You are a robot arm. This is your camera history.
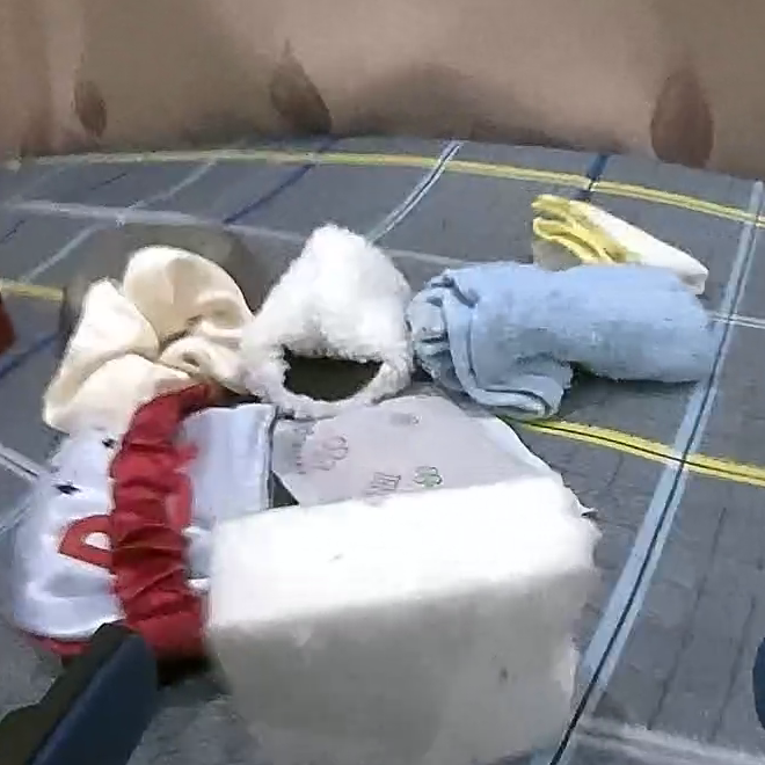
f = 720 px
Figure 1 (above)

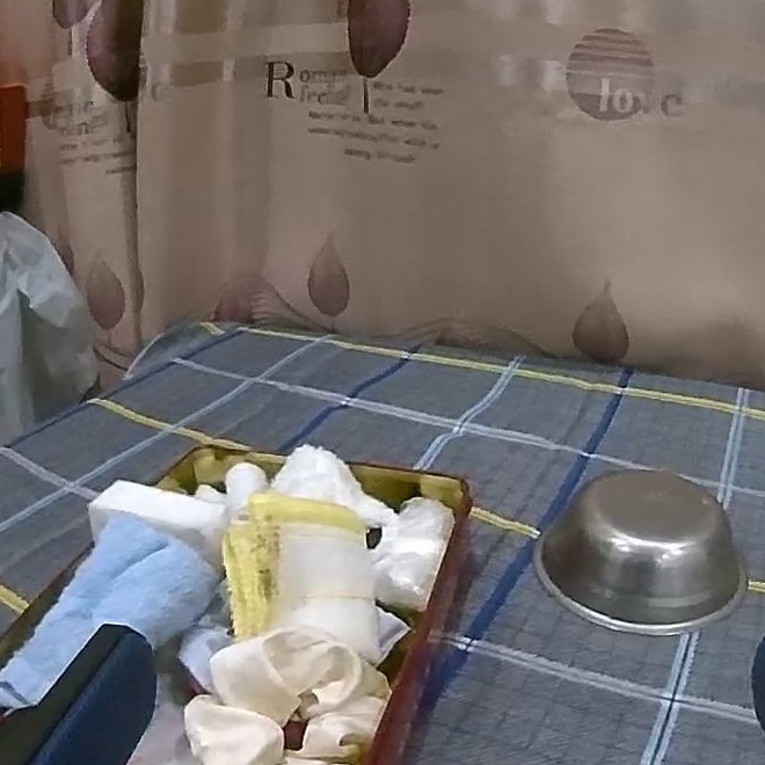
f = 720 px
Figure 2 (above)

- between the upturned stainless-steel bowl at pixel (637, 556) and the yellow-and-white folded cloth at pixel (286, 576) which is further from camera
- The upturned stainless-steel bowl
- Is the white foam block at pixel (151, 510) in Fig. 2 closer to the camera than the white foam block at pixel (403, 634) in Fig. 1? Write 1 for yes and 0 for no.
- 0
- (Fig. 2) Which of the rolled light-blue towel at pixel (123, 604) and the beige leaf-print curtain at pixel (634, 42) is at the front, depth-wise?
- The rolled light-blue towel
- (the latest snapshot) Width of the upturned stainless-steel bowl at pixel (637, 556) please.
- 4.6in
